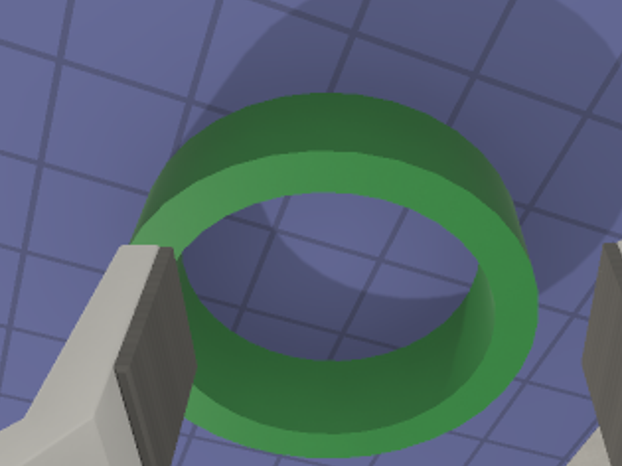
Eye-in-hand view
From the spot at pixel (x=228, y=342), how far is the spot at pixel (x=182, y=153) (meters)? 0.061
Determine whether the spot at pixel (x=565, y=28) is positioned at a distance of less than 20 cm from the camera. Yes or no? Yes.
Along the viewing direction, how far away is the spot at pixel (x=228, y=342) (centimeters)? 20.9
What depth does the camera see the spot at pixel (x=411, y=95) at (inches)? 6.4
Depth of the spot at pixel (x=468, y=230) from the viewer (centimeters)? 15.6
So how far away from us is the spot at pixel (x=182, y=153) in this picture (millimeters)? 171
